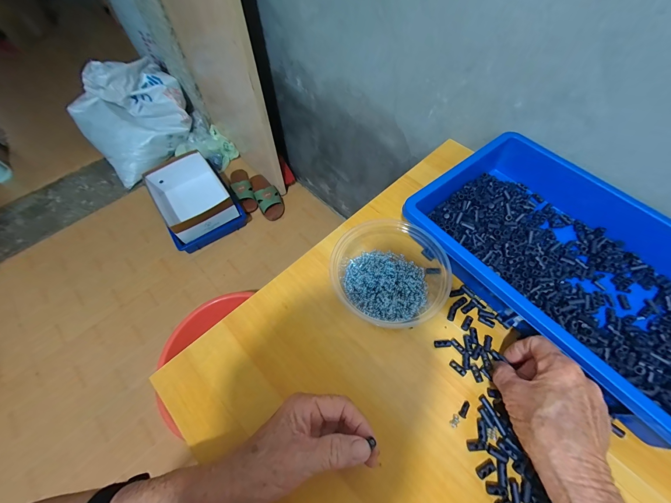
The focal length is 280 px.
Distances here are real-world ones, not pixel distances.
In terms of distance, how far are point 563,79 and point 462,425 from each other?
0.436 metres

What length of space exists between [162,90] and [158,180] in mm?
340

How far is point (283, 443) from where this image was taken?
223 mm

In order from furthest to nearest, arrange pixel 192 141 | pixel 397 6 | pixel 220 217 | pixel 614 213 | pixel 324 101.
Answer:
pixel 192 141
pixel 220 217
pixel 324 101
pixel 397 6
pixel 614 213

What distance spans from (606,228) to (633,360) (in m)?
0.196

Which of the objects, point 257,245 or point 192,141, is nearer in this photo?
point 257,245

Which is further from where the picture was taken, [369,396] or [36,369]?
[36,369]

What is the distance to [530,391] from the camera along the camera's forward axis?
0.826ft

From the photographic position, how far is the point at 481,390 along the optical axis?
310 millimetres

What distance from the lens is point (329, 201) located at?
105.2cm

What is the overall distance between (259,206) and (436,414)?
0.891 m

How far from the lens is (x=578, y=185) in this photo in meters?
0.414

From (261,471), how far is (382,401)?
0.479 ft

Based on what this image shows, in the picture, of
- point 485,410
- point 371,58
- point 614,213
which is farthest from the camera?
point 371,58

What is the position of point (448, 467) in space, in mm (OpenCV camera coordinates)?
(111, 211, 276)

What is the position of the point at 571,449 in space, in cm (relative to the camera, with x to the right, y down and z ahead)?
(17.8, 14.9, 21.3)

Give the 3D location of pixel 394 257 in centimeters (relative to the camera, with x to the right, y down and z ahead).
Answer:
(8.0, 0.9, 38.0)

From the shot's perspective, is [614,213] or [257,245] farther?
[257,245]

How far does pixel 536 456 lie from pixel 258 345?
0.279 meters

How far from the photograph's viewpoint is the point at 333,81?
652mm

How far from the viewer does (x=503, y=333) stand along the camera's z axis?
34.2cm

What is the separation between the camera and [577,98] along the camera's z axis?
0.365m

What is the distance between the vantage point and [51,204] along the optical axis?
1.054m
